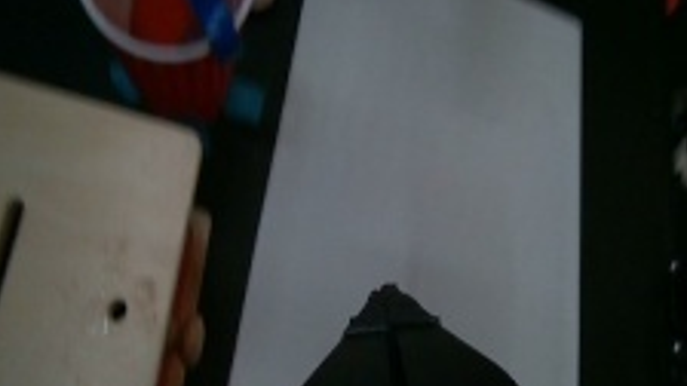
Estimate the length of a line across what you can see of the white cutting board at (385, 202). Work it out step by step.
True size ≈ 25.5 cm
Edge pixels: (272, 180), (579, 241)
Size in pixels = √((579 - 272)² + (241 - 180)²) = 313 px
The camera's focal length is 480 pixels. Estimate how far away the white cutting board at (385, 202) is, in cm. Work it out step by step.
Distance = focal length × true size / size in pixels = 480 × 25.5 / 313 = 39.1 cm
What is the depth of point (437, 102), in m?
0.409
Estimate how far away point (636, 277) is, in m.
0.410
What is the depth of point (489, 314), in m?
0.369
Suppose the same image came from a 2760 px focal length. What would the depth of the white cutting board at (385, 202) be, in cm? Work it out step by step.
Distance = focal length × true size / size in pixels = 2760 × 25.5 / 313 = 224.9 cm
